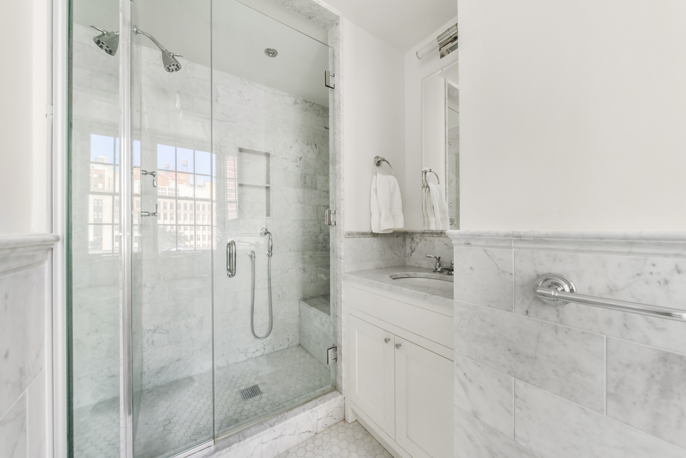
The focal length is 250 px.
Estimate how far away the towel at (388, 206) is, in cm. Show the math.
Edges: (385, 175), (387, 232)
Real size ≈ 36.6 cm
Apparent size = √((387 - 385)² + (232 - 175)²) = 57 px
Distance = focal length · real size / apparent size = 250 · 36.6 / 57 = 160.5 cm
